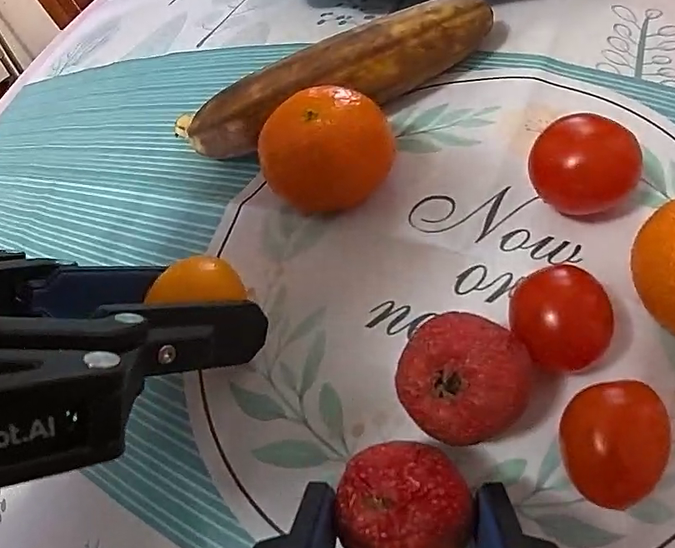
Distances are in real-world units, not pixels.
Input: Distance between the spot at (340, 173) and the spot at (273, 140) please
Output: Straight line: 2.6 cm.
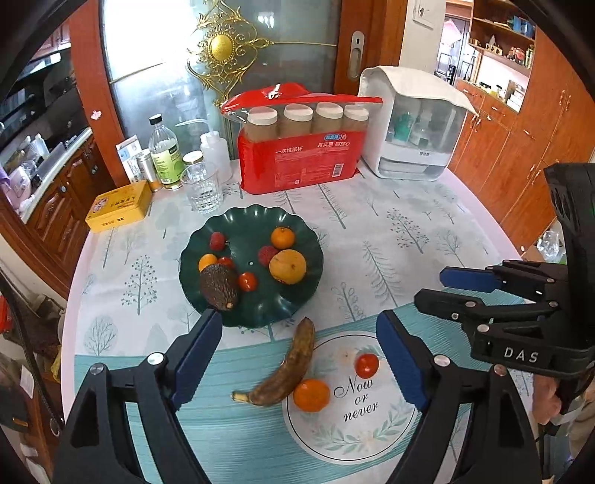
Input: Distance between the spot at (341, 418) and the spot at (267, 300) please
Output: Straight line: 20.9 cm.
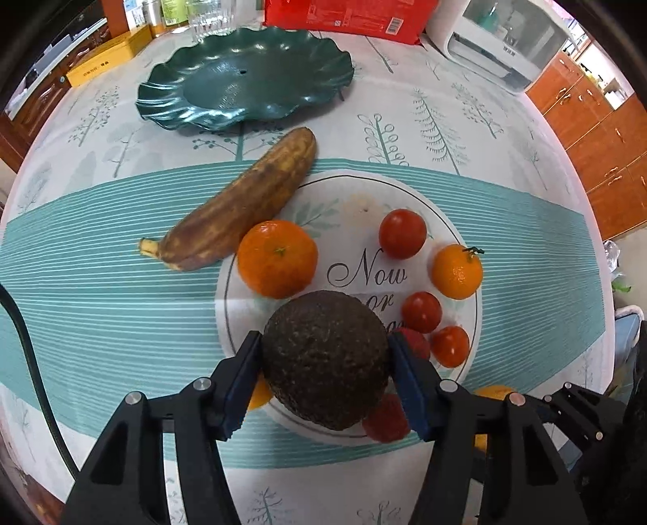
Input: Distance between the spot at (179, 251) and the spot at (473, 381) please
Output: Straight line: 23.4 cm.
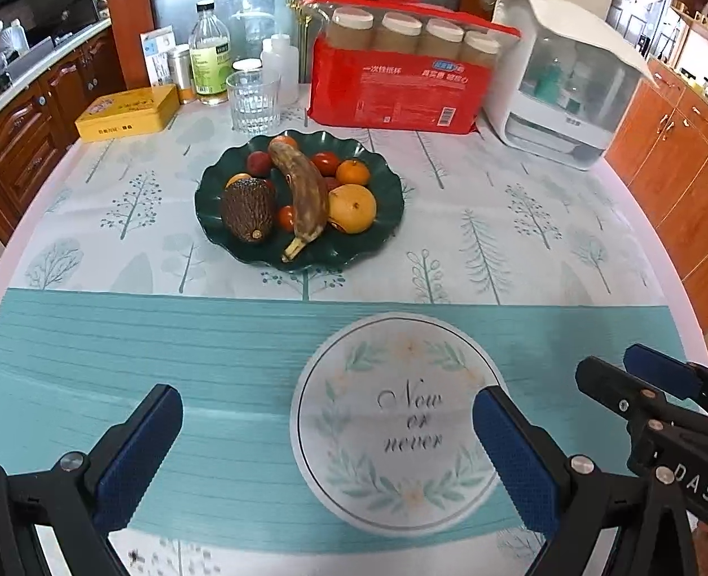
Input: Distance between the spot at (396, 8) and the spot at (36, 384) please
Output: Straight line: 63.0 cm.
